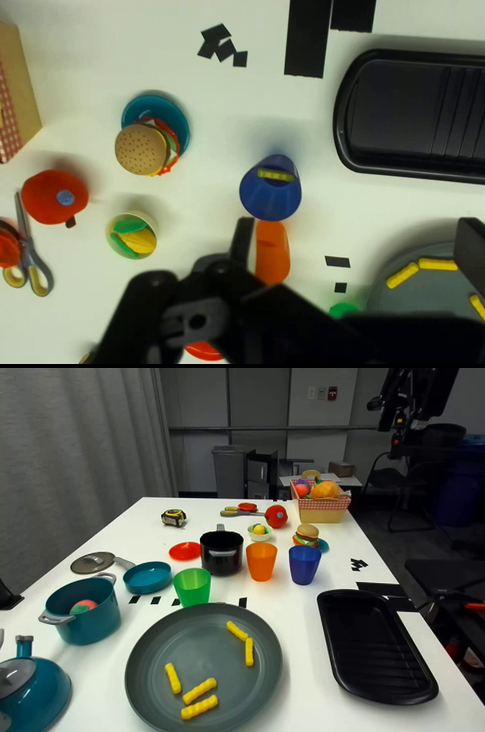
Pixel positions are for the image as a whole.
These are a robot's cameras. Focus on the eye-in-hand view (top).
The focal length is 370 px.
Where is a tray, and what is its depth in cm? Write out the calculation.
Pixel: (397, 112)
Endpoints: (441, 179), (452, 54)
Span in the image = sqrt((452 - 441)^2 + (179 - 54)^2) = 125 px
Real span: about 15.2 cm
Distance = focal length * real span / span in the image = 370 * 15.2 / 125 = 45.0 cm
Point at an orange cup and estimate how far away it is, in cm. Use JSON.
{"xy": [274, 255], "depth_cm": 52.3}
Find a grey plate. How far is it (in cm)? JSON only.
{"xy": [419, 296], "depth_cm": 57.3}
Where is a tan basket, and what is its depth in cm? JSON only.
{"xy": [17, 91], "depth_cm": 49.6}
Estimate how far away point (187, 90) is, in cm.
50.6
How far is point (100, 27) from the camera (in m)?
0.488
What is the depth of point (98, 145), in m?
0.553
